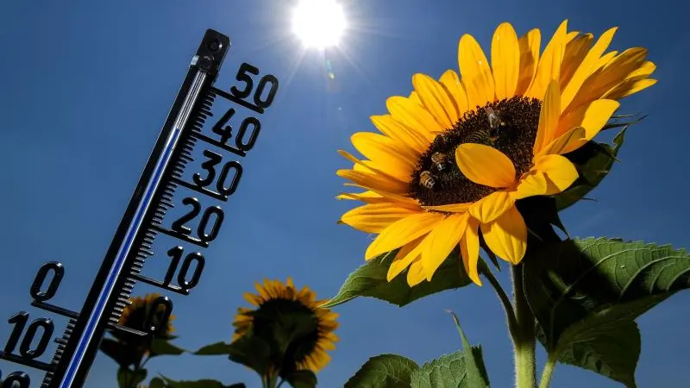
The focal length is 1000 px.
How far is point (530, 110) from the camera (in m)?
0.523
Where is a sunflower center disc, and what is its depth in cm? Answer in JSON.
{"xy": [479, 129], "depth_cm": 53.9}
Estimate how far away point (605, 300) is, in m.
0.432
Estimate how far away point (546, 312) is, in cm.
44.2
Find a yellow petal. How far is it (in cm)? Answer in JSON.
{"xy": [586, 67], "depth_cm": 48.0}
